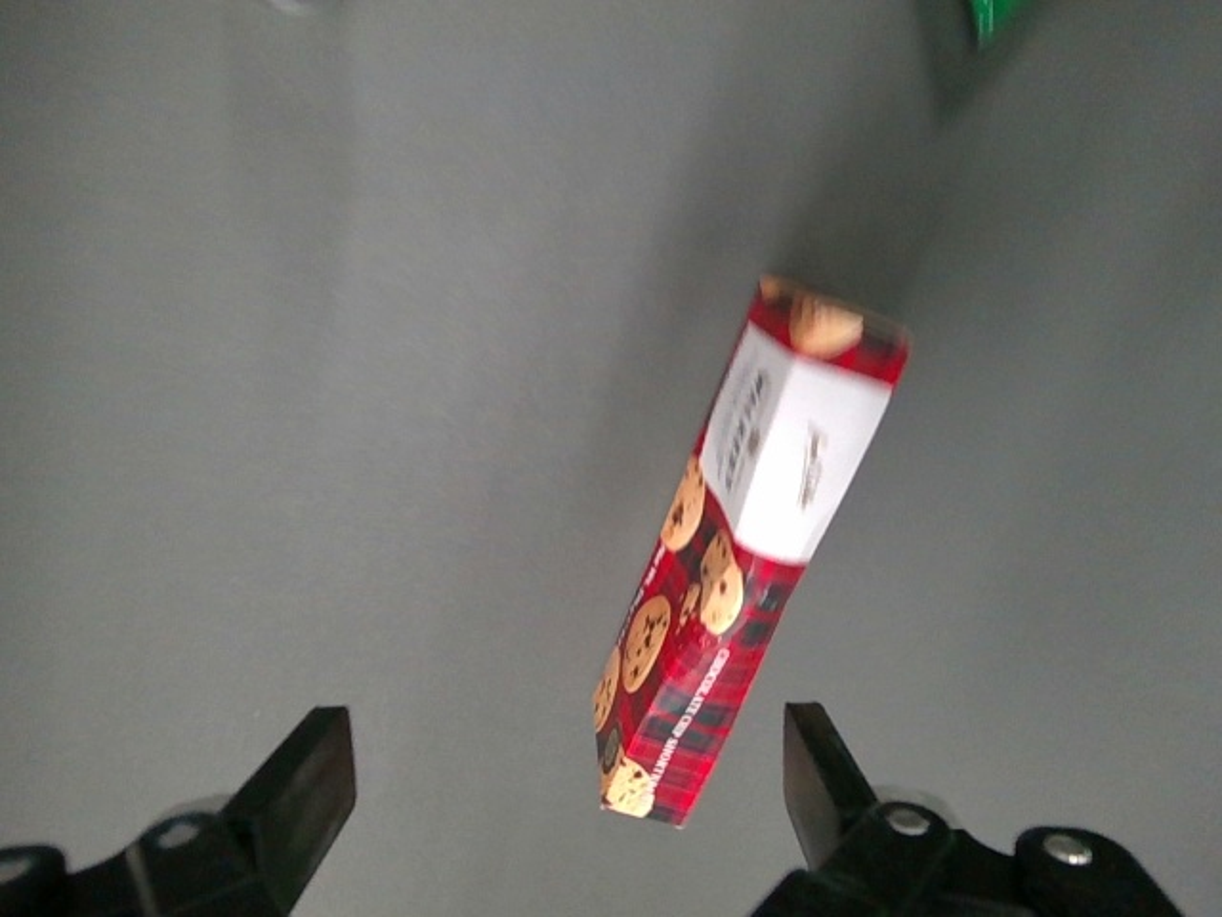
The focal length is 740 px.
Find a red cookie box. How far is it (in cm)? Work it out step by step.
Location: (751, 545)
Edge pixels: (632, 815), (840, 305)
Apparent span = √((840 − 632)² + (815 − 305)²) = 551 px
Physical span ≈ 24.3 cm
Distance = focal length × physical span ÷ apparent span = 740 × 24.3 ÷ 551 = 32.6 cm
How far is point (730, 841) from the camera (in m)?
0.455
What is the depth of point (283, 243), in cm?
33.6
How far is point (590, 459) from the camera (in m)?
0.375
